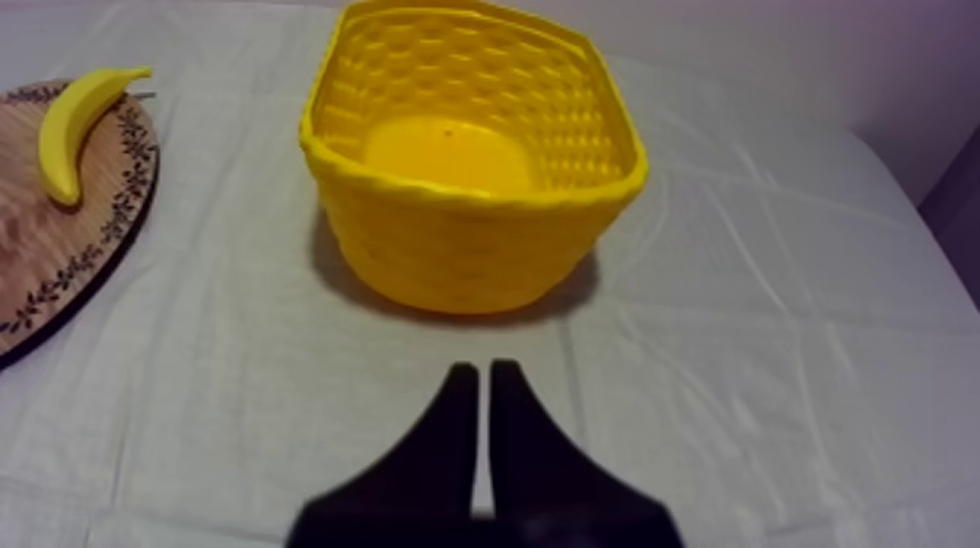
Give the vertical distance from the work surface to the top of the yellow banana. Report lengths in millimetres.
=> about 39 mm
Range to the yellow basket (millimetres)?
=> about 424 mm
